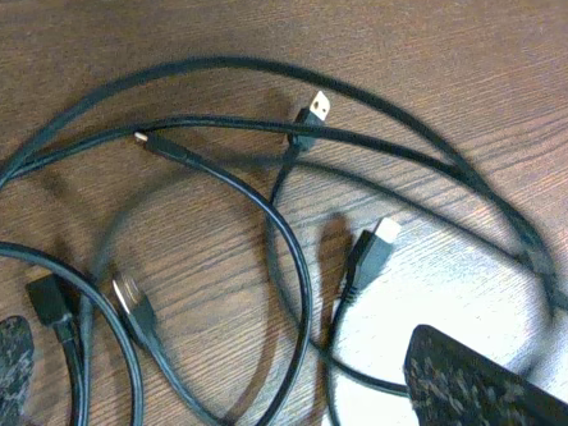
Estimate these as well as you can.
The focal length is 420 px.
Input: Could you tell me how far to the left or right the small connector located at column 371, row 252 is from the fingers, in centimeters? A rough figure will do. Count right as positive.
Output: 8
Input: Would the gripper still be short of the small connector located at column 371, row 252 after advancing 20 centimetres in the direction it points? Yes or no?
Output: No
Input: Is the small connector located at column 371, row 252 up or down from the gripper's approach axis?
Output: down
